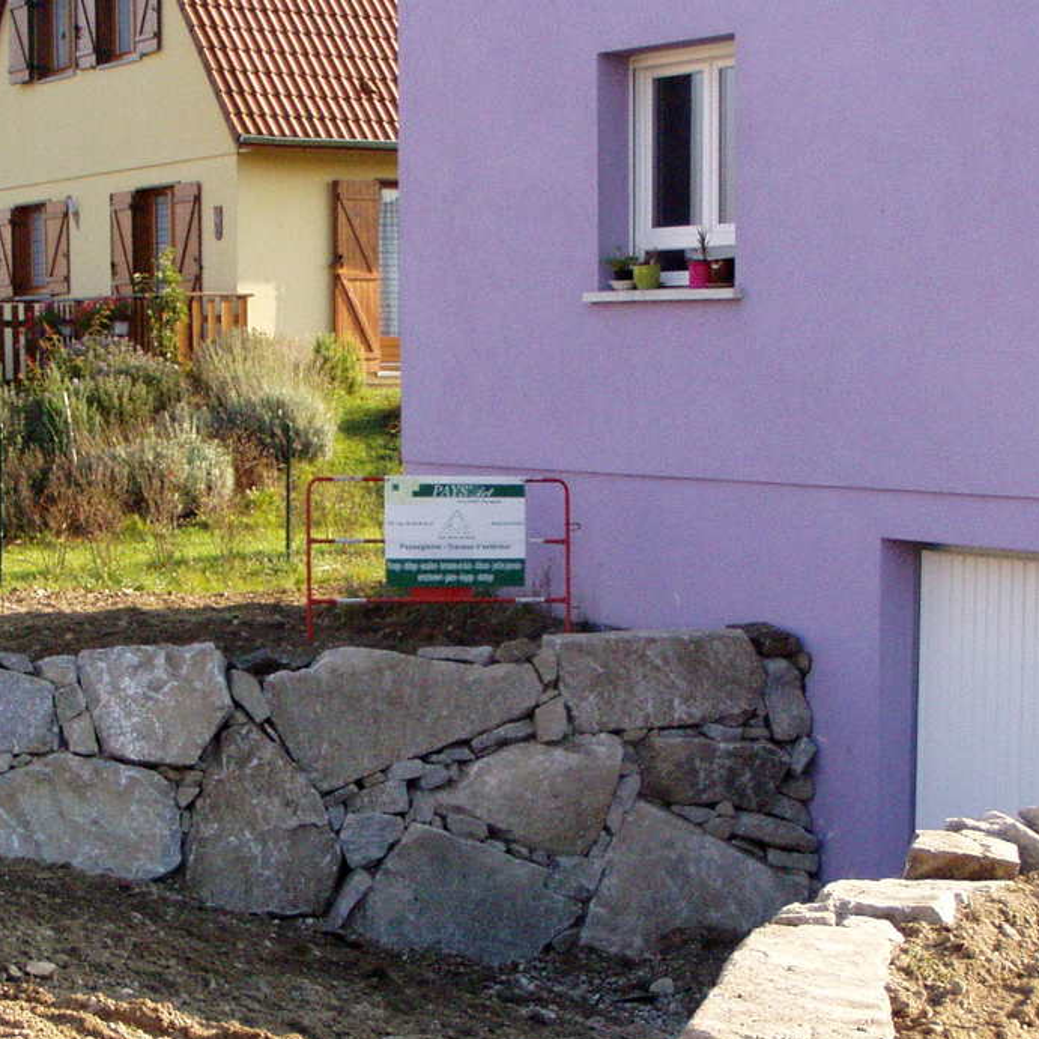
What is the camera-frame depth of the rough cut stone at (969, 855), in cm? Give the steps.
Edges: (906, 856), (1020, 859)
Actual size across the view: about 38.8 cm
Size in the image = sqrt((1020 - 906)^2 + (859 - 856)^2) = 114 px
Focal length: about 1950 px
Distance from the camera = focal length * actual size / size in the image = 1950 * 38.8 / 114 = 663.7 cm
